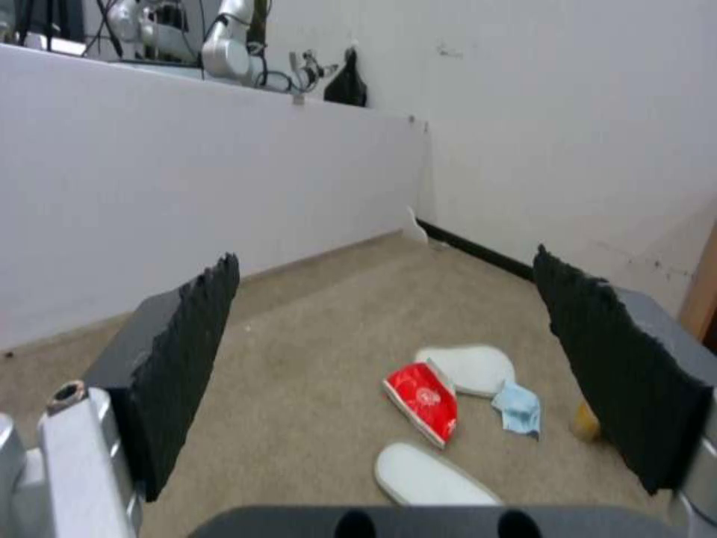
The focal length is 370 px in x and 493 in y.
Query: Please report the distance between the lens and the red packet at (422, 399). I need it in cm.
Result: The distance from the camera to the red packet at (422, 399) is 74 centimeters.
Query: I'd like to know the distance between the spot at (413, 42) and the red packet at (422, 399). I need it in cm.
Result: Going straight from the spot at (413, 42) to the red packet at (422, 399) covers 144 centimeters.
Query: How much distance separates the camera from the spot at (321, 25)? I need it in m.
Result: From where the picture was taken, the spot at (321, 25) is about 2.06 meters away.
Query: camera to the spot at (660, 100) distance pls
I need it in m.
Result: Measured from the camera, the spot at (660, 100) is 1.24 meters away.
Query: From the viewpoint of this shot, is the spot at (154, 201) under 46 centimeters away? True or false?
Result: False
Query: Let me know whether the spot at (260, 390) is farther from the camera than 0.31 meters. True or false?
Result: True
